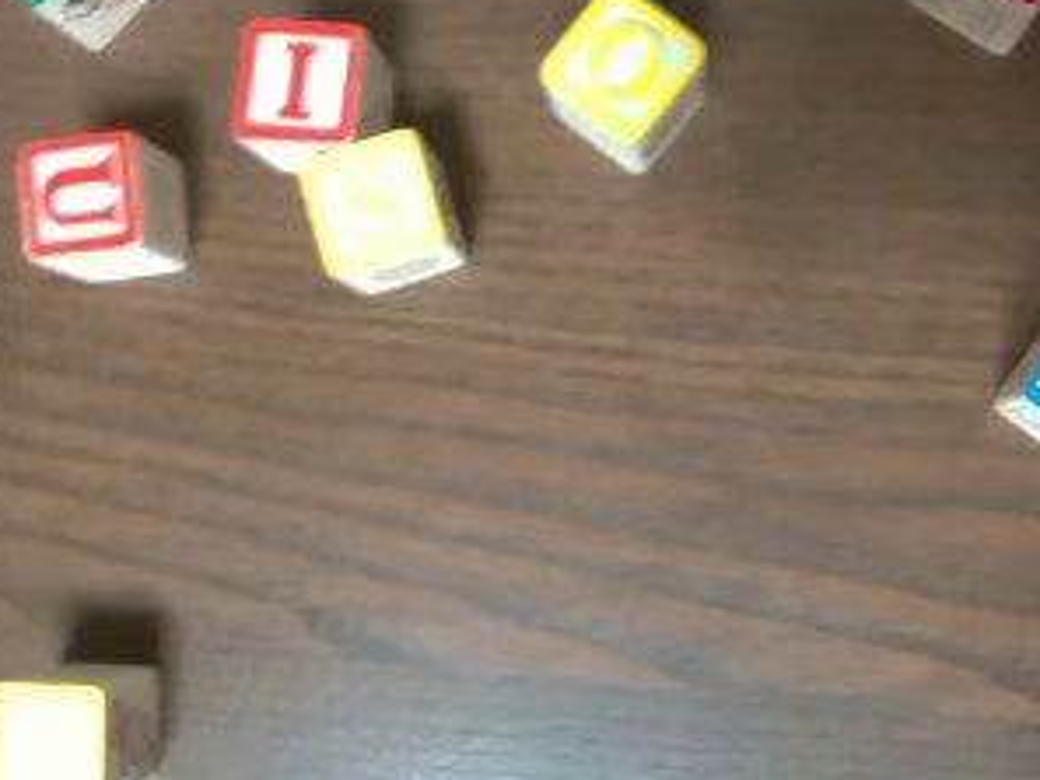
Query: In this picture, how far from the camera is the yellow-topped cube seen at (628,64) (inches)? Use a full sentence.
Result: The yellow-topped cube seen at (628,64) is at a depth of 10.6 in.
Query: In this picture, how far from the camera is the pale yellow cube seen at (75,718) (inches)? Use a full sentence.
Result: The pale yellow cube seen at (75,718) is at a depth of 11.0 in.
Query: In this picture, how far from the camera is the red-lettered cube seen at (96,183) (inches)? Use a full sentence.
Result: The red-lettered cube seen at (96,183) is at a depth of 11.1 in.
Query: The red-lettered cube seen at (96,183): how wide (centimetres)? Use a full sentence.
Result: The red-lettered cube seen at (96,183) is roughly 4.0 cm across.
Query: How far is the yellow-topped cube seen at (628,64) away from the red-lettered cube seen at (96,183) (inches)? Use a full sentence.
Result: The actual distance between the yellow-topped cube seen at (628,64) and the red-lettered cube seen at (96,183) is close to 5.3 in.
